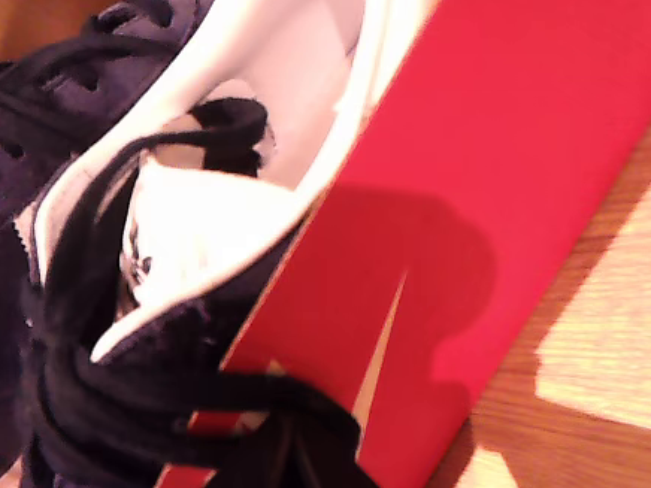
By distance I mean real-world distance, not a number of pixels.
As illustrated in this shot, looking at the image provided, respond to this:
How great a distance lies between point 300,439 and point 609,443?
0.08 meters

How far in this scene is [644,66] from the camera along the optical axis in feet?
0.51

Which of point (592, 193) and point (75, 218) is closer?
point (75, 218)

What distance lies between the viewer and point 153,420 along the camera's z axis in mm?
117

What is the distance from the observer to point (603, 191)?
0.17 m

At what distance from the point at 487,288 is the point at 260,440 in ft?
0.23

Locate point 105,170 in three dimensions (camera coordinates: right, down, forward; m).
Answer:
(-0.045, -0.015, 0.137)

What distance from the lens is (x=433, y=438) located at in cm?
17.1

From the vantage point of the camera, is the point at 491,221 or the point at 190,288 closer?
the point at 190,288

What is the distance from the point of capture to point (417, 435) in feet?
0.54

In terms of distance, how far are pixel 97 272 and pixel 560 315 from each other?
4.41 inches

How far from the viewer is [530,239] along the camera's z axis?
0.519ft

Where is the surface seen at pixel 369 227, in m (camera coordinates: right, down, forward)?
(0.008, -0.003, 0.121)

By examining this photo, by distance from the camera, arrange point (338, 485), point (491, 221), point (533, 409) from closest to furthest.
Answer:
point (338, 485), point (491, 221), point (533, 409)

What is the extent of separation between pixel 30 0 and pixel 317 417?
0.661 feet

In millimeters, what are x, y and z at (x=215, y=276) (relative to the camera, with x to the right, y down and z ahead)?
(-19, 6, 119)

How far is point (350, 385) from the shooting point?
0.14m

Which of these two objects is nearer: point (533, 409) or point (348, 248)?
point (348, 248)

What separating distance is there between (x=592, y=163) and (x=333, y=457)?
0.10 meters

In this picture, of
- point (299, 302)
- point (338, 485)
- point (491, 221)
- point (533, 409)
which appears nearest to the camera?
point (338, 485)

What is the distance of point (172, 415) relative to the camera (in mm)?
116

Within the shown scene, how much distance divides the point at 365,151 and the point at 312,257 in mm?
19

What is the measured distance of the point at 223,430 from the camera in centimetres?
11.6
